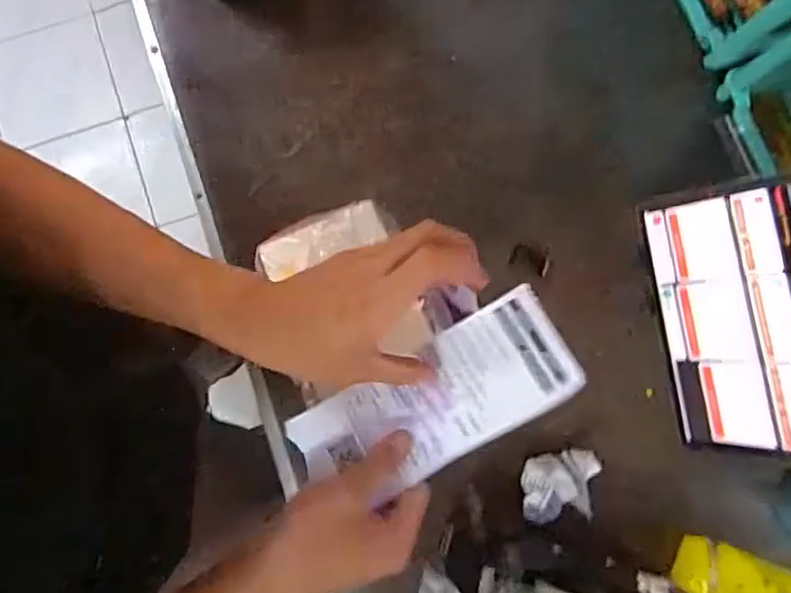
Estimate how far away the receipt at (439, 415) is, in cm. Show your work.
Opposite edges: (308, 479), (559, 332)
Real size ≈ 20.2 cm
Size in pixels = √((559 − 308)² + (479 − 332)²) = 291 px
Focal length ≈ 600 px
Depth = focal length × real size / size in pixels = 600 × 20.2 / 291 = 41.6 cm
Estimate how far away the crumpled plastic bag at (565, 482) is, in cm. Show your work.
Opposite edges: (520, 473), (600, 473)
Real size ≈ 7.8 cm
Size in pixels = 600 − 520 = 80 px
Depth = focal length × real size / size in pixels = 600 × 7.8 / 80 = 58.5 cm
